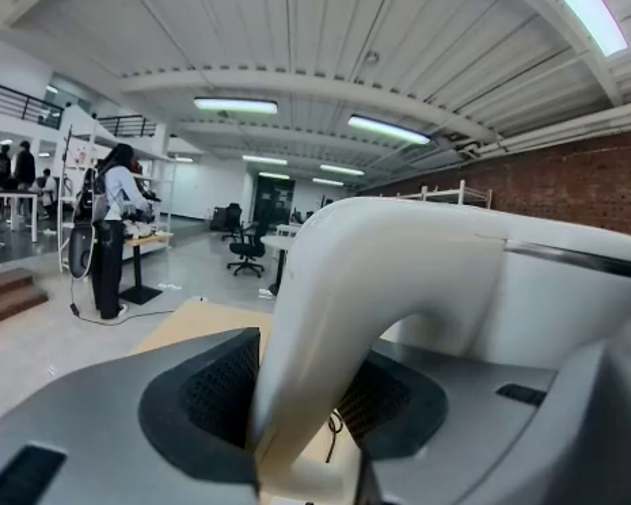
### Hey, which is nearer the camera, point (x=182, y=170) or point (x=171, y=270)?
Point (x=171, y=270)

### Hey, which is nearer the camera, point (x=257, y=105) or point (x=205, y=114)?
Point (x=257, y=105)

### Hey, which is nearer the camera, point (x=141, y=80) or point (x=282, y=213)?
Point (x=141, y=80)

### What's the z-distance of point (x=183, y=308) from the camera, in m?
Approximately 0.8m

